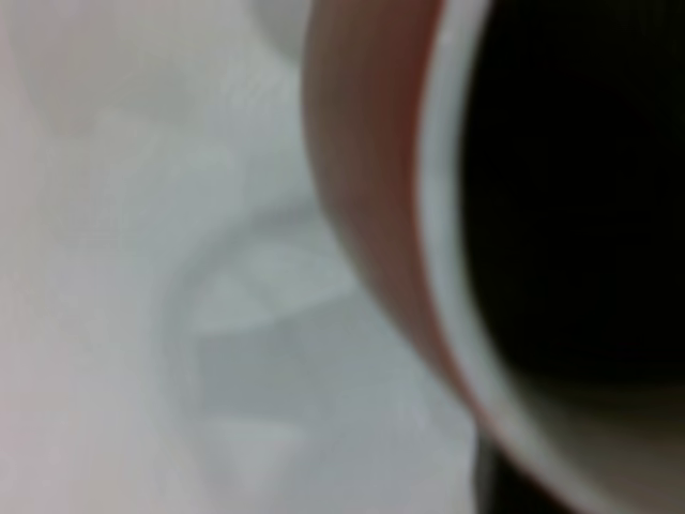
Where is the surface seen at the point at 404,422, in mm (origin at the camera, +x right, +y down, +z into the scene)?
(19, 44, 180)

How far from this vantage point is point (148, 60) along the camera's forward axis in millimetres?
147

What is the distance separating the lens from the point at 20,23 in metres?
0.143

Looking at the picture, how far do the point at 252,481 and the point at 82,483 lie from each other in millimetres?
45

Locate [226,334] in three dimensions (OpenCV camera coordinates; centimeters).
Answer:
(-2.9, 1.9, 16.8)

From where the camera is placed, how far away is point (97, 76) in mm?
147

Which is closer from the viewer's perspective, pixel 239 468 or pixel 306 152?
pixel 306 152

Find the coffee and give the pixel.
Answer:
(578, 193)

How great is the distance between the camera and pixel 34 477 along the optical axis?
0.176m

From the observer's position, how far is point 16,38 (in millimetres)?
144

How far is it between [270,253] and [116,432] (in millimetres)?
64

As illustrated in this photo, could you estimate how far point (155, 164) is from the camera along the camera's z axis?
0.505 ft

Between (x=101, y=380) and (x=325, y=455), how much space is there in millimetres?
63

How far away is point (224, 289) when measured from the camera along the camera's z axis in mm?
165

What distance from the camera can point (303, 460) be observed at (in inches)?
7.15

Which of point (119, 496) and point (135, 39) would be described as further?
point (119, 496)

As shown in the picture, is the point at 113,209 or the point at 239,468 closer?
the point at 113,209

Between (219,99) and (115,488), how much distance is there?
109mm
